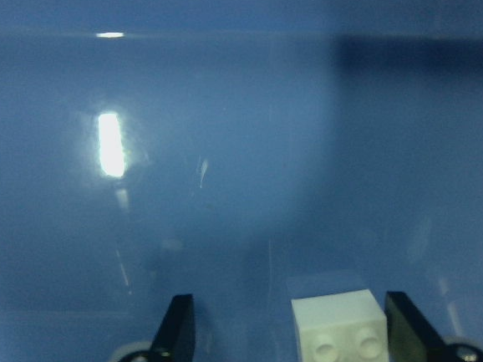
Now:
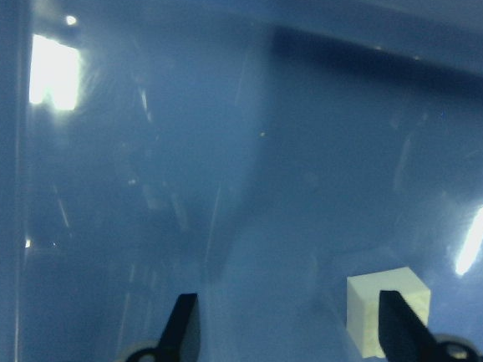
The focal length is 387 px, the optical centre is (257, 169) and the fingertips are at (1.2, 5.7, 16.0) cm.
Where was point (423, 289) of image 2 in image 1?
[376, 316]
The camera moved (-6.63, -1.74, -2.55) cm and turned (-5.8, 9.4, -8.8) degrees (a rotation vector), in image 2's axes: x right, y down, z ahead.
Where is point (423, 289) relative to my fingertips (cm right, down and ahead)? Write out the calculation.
Same point in image 1: (376, 316)
Lens distortion: small
Without the rotation = (376, 316) rotated by (5.8, -9.4, 8.8) degrees = (288, 280)
Shift in x = 288 - 423 = -135 px
Pixels from centre = 288 - 257 = 31 px
Depth = (focal length × move right - pixels from centre × move ahead) / shift = (387 × (-6.63) - 31 × (-2.55)) / (-135) = (-2565.81 - (-79.05)) / (-135) = -2486.76 / (-135) = 18.4 cm
Right of the camera = (x - centre x) × depth / focal length = (423 - 257) × 18.4 / 387 = 7.9 cm
Down from the camera = (y - centre y) × depth / focal length = (289 - 169) × 18.4 / 387 = 5.7 cm
Offset = (right, down, depth) - fingertips = (7.9, 5.7, 18.4) - (1.2, 5.7, 16.0) = (6.7, 0.0, 2.4) cm
Would the fingertips close on that exact spot? no
